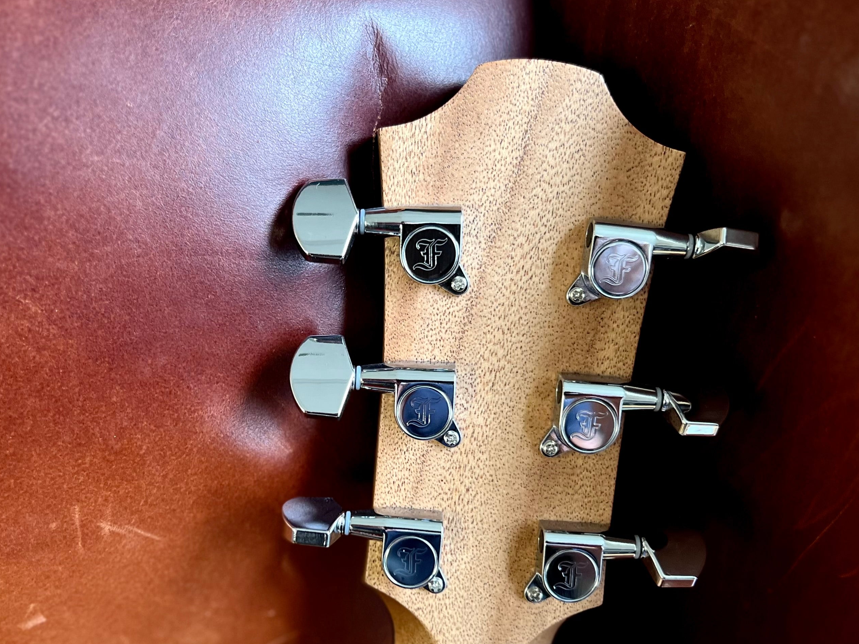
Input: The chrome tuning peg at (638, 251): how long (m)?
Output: Roughly 0.050 m.
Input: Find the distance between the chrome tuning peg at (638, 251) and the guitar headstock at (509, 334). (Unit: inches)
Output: About 1.5 in, straight-line.
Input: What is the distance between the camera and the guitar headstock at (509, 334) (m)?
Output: Its depth is about 0.325 m.
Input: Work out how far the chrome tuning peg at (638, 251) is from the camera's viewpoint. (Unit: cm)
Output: Close to 31.4 cm.
